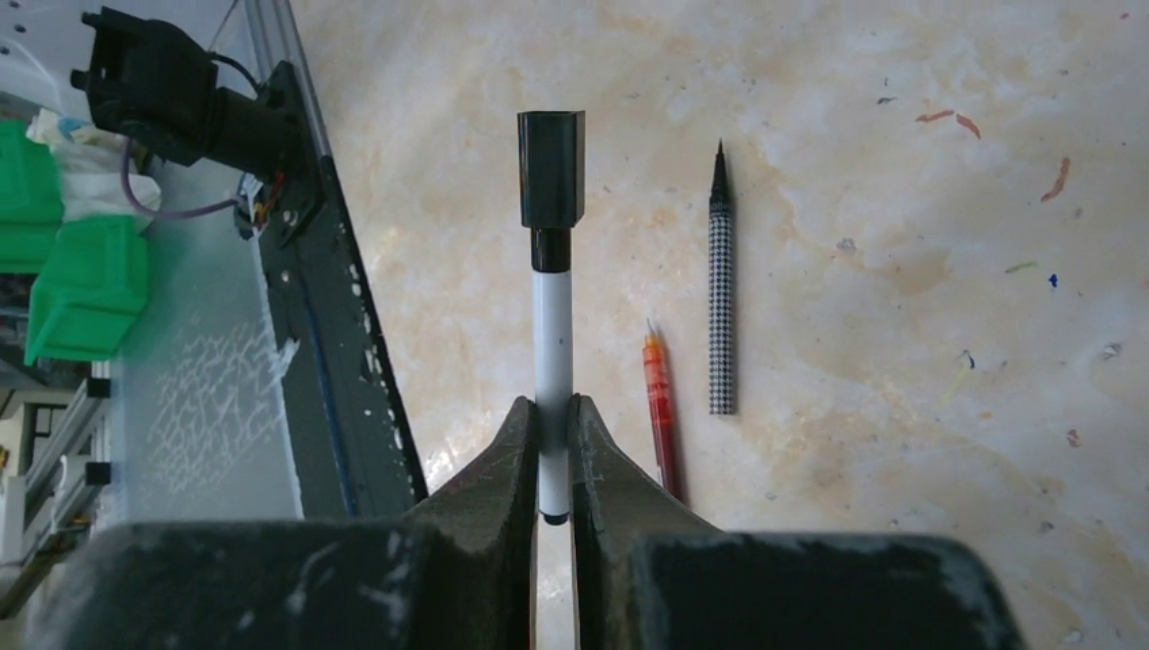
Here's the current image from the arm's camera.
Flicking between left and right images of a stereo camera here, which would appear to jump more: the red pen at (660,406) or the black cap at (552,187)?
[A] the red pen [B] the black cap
[B] the black cap

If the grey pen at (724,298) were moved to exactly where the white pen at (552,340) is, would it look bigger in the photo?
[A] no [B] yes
[B] yes

